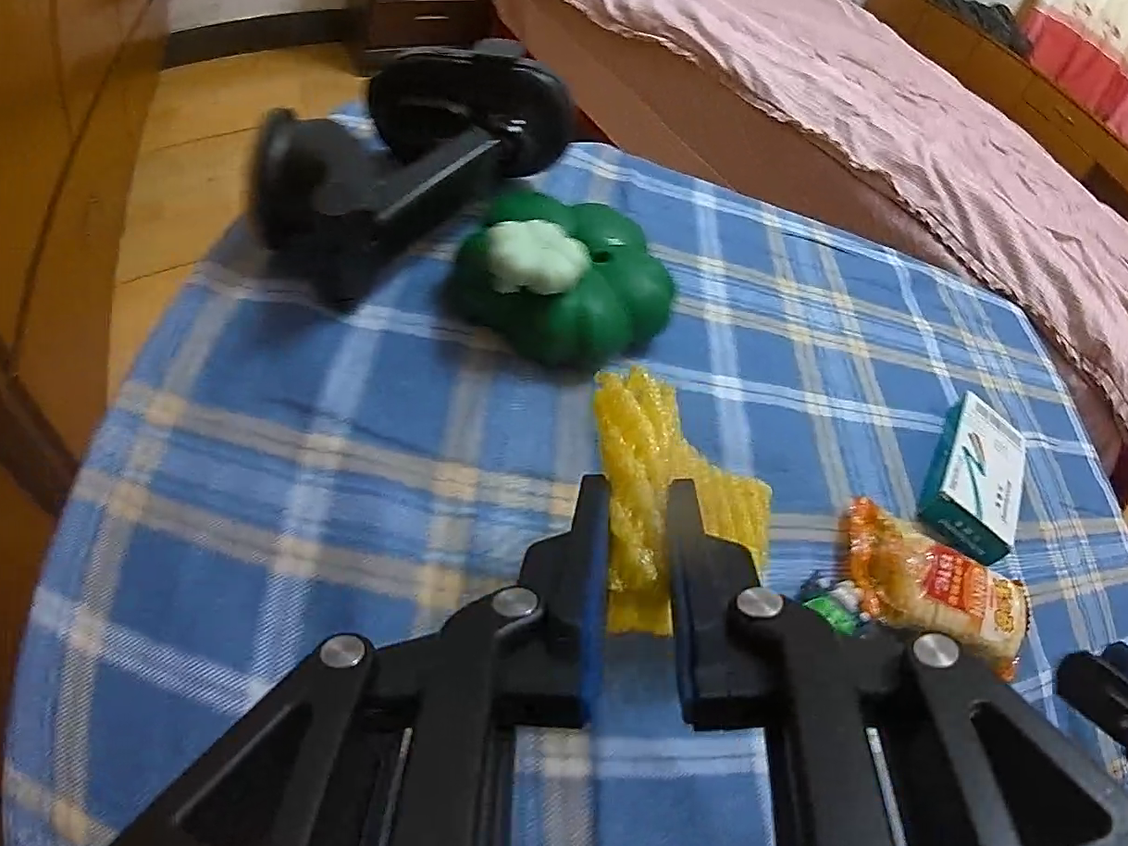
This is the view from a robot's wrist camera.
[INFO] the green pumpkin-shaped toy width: 8 cm
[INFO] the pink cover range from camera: 90 cm
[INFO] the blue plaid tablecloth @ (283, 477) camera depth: 15 cm
